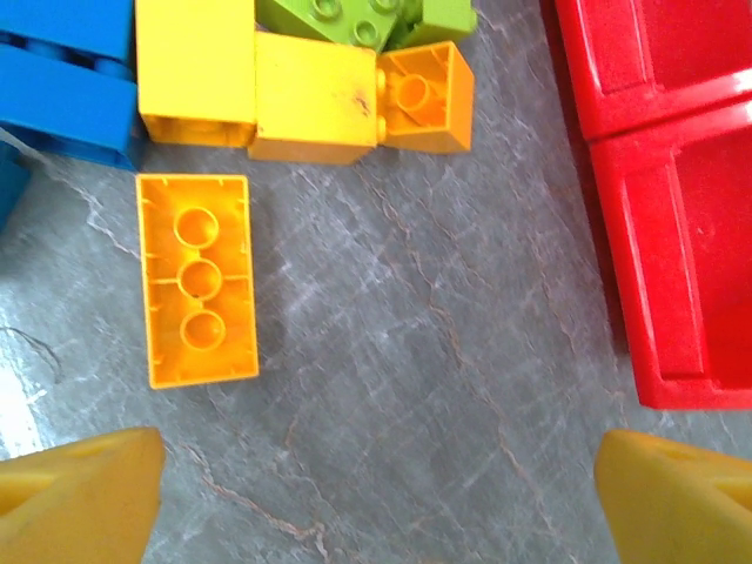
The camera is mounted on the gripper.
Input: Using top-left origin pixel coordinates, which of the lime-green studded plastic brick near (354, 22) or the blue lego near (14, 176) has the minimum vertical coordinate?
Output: The lime-green studded plastic brick
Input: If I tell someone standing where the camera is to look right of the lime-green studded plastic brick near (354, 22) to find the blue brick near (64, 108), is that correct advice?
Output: No
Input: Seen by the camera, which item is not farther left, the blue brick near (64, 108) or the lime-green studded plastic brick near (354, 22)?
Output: The lime-green studded plastic brick
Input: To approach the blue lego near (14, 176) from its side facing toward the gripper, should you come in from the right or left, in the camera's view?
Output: Right
